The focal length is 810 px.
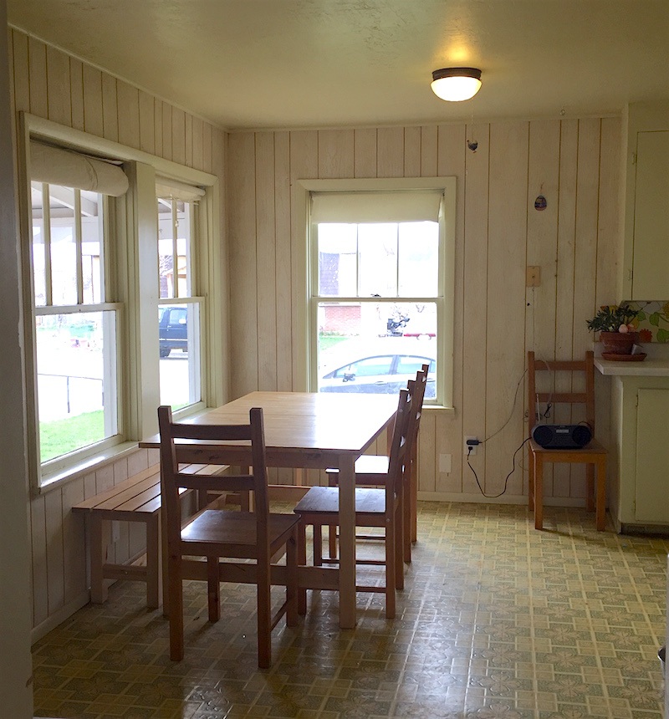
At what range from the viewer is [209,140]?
5273mm

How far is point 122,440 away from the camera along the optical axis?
14.1ft

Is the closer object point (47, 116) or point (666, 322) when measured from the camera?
point (47, 116)

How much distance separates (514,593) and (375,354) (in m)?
2.21

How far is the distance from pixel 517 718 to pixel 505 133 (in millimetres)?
3681

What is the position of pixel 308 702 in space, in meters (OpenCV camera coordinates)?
(-0.09, 1.18, 2.77)

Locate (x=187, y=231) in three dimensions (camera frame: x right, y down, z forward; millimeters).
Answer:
(-946, -828, 5223)

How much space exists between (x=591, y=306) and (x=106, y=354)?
3012 mm

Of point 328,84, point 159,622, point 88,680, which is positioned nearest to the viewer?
point 88,680

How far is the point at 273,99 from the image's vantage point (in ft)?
15.1

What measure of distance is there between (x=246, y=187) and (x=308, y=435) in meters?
2.63

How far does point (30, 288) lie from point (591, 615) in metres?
2.75

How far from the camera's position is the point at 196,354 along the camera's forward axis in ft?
17.6

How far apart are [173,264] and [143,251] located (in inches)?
26.5

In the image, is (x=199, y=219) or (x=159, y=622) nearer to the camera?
(x=159, y=622)

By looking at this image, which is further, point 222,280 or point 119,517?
point 222,280

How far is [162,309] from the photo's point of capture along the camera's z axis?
489 cm

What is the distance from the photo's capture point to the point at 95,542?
3.66 meters

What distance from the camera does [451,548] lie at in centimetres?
447

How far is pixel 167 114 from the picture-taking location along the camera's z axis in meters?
4.64

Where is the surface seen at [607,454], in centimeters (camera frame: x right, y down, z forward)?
(165, 57, 491)

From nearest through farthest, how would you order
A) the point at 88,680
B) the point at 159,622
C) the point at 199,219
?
the point at 88,680
the point at 159,622
the point at 199,219

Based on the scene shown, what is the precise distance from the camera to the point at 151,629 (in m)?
3.42
